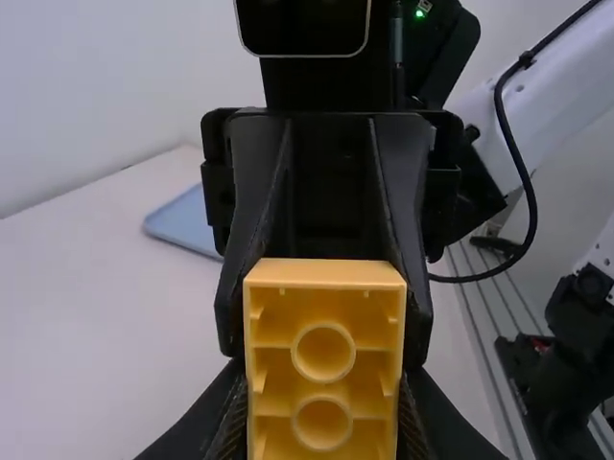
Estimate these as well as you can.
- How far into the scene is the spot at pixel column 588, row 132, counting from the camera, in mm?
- 705 mm
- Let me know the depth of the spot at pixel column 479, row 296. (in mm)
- 653 mm
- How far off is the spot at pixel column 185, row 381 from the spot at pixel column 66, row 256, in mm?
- 240 mm
